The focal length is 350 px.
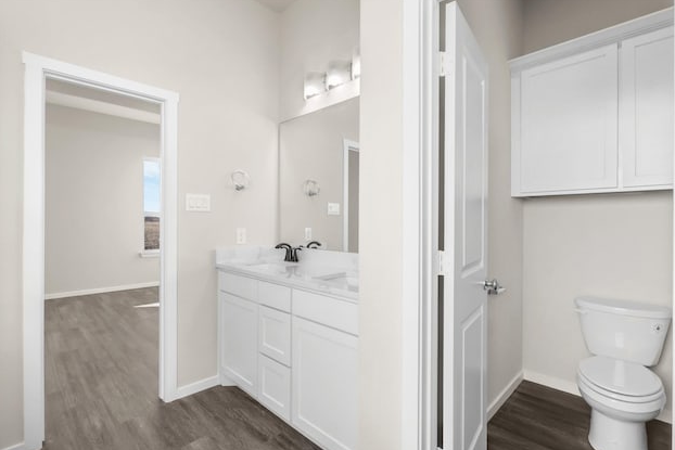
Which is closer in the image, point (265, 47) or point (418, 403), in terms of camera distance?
point (418, 403)

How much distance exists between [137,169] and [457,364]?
5900mm

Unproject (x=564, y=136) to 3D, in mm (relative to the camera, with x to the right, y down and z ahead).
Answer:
(1431, -561, 2233)

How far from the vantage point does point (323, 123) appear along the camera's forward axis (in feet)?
8.39

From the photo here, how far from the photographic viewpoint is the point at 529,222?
258cm

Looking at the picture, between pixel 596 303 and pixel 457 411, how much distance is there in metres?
1.44

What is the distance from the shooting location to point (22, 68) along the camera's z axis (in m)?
1.74

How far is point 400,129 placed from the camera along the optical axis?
4.14ft

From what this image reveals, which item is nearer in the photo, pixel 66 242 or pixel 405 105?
pixel 405 105

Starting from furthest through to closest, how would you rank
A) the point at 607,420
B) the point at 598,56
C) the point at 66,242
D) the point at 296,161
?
the point at 66,242
the point at 296,161
the point at 598,56
the point at 607,420

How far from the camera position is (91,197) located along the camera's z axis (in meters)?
5.25

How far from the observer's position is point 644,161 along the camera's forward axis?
1.96m

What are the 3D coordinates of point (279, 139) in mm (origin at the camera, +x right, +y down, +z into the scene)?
(-483, -712, 2939)

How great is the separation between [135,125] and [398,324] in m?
5.90

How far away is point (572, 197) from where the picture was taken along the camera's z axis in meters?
2.39

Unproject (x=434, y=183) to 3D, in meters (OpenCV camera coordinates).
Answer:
(0.33, -0.14, 1.21)

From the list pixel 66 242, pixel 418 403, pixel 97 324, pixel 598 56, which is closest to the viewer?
pixel 418 403

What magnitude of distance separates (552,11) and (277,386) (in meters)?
3.09

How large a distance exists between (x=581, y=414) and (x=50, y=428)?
3051 millimetres

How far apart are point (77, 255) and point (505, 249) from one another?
5.62 meters

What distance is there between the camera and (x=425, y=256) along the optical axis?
120 cm

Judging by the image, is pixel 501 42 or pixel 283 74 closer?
pixel 501 42

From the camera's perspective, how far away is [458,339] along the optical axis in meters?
1.28
